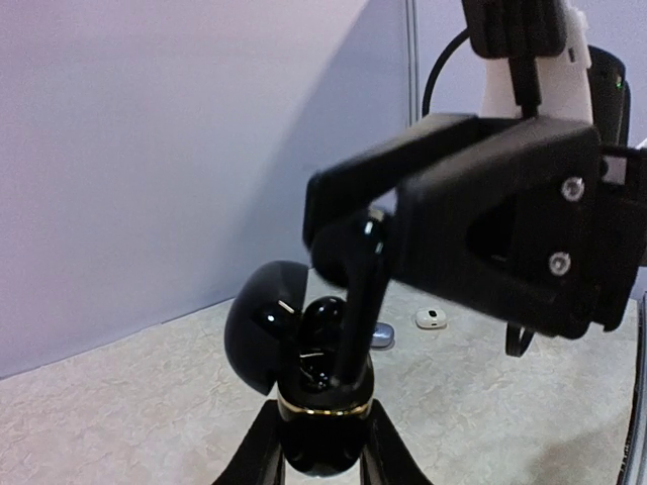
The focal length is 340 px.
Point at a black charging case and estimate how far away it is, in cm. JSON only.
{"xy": [318, 450], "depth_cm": 6.6}
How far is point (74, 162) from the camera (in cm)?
43.7
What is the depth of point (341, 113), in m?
0.79
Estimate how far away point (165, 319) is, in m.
0.60
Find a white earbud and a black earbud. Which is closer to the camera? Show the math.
White earbud: pixel (432, 319), depth ≈ 54.6 cm
Black earbud: pixel (362, 303), depth ≈ 6.0 cm
Compare the depths: 6.0 < 54.6
Answer: black earbud
